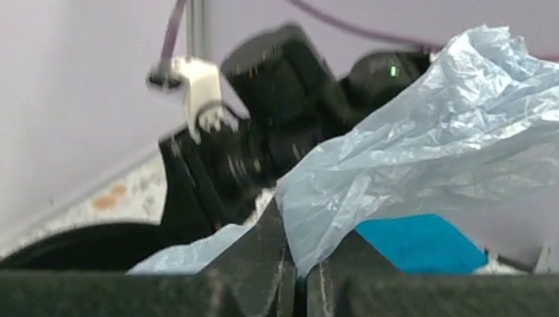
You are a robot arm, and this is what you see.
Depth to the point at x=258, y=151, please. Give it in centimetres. about 45.9cm
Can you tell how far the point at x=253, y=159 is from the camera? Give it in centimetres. about 46.1cm
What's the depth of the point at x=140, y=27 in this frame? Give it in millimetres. about 1029mm
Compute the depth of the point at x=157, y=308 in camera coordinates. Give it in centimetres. about 3.5cm
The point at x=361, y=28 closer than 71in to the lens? yes
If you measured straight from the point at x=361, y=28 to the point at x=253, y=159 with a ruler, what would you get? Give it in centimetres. about 56.3cm
